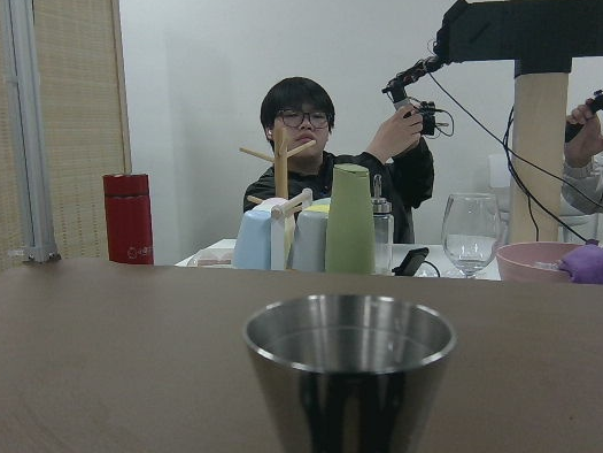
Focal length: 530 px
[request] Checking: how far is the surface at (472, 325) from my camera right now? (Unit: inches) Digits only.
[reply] 19.5
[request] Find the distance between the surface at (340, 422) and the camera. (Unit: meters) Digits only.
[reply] 0.149
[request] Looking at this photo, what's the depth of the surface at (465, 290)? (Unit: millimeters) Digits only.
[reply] 604
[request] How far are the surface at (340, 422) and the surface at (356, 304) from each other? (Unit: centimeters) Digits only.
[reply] 7.3
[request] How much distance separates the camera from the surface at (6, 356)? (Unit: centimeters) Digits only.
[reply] 44.2
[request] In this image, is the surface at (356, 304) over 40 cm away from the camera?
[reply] no
